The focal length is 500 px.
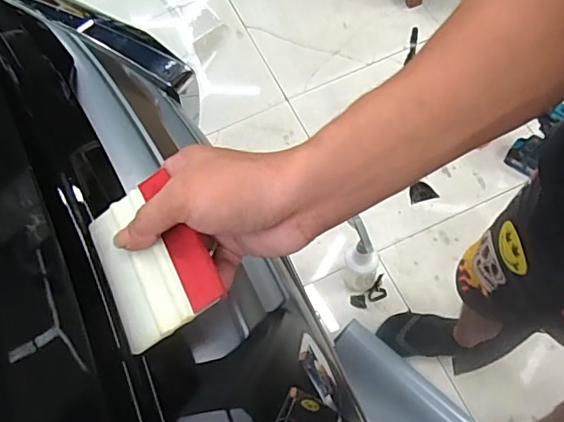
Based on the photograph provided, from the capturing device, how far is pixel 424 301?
135.4 cm

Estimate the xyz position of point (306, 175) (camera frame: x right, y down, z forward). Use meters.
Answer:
(0.014, -0.020, 0.289)

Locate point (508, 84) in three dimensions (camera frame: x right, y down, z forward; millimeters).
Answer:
(135, -75, 300)

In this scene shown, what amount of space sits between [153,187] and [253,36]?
165.0 cm

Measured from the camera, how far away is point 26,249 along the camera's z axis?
101.2 centimetres

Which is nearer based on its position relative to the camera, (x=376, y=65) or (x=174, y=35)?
(x=376, y=65)

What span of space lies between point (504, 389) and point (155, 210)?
118.7 centimetres

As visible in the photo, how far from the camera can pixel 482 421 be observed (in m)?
1.207

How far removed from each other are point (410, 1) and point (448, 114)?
5.700 feet

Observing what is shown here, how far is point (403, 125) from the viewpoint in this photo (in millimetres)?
297

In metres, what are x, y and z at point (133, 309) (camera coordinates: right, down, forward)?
(-0.094, 0.062, 0.319)

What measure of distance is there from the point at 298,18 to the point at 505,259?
5.085 ft

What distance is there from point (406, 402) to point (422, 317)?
0.215 meters

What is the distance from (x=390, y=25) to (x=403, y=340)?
1.160 m

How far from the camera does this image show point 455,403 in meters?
1.205

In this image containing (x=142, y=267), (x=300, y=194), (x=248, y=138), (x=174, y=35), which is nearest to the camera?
(x=300, y=194)

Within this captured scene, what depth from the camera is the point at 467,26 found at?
31.0cm

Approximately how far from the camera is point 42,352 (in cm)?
105.6

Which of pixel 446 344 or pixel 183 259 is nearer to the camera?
pixel 183 259

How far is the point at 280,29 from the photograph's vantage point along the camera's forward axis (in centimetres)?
188.7

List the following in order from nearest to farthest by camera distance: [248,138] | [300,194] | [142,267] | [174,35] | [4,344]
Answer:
[300,194], [142,267], [4,344], [248,138], [174,35]

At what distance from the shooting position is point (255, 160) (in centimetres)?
29.8

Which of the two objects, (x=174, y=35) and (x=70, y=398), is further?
(x=174, y=35)
